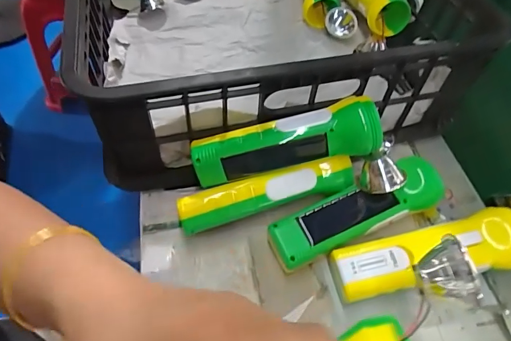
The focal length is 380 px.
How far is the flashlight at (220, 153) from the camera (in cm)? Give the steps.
Edge pixels: (190, 159), (380, 122)
Actual span ≈ 17.5 cm
Span in the image = √((380 − 190)² + (159 − 122)²) = 194 px
Distance from the camera = focal length × actual span / span in the image = 380 × 17.5 / 194 = 34.3 cm
